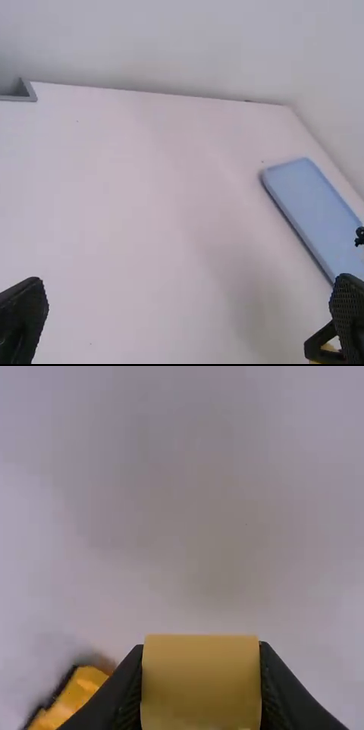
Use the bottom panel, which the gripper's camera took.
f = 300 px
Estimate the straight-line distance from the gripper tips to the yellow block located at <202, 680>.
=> 0.018 m
